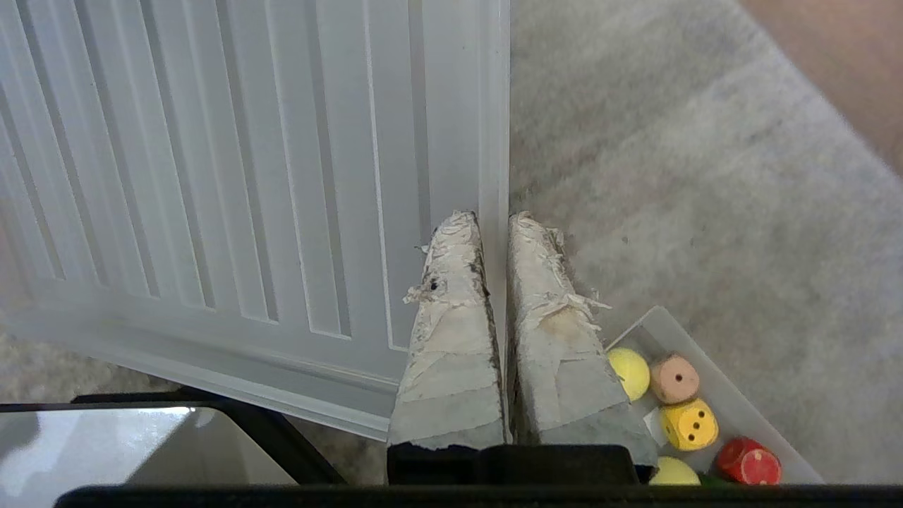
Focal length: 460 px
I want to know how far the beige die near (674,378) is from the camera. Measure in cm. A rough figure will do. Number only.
53
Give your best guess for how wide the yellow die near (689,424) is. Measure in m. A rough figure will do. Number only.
0.06
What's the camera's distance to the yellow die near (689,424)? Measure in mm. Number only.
517
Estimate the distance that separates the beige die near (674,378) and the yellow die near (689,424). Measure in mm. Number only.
52
